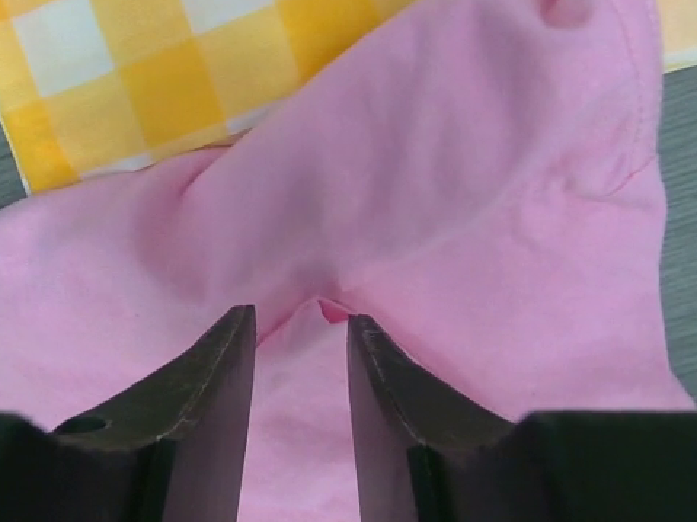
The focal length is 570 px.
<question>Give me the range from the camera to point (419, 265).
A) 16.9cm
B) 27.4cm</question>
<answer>A) 16.9cm</answer>
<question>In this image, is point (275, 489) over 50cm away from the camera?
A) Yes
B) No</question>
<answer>B) No</answer>
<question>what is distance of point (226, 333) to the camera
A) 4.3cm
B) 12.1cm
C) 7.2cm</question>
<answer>B) 12.1cm</answer>
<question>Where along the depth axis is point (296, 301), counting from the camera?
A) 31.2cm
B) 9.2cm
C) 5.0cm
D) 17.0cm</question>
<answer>D) 17.0cm</answer>
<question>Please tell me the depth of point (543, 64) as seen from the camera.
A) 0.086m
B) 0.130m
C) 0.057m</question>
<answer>B) 0.130m</answer>
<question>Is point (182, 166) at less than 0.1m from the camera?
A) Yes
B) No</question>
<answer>B) No</answer>
